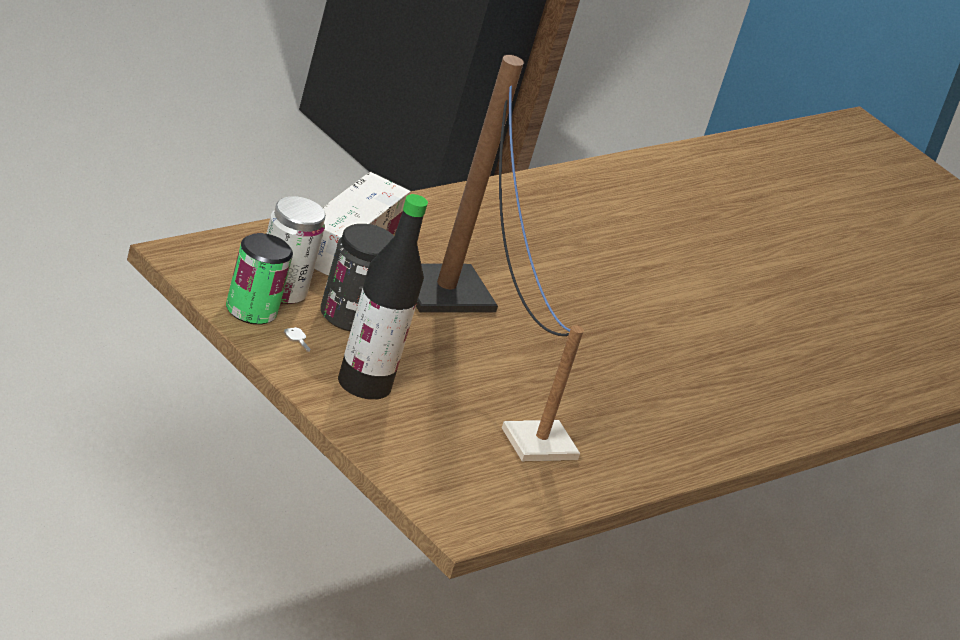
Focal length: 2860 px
Is the spot at pixel 781,187 set back farther from the camera than the key seen at 296,336? Return a boolean.
true
What's the depth of the bottle seen at 385,309 in this frame?
384 centimeters
Camera distance of the can seen at 259,278?
396 centimeters
distance camera the jar seen at 302,239
400 centimeters
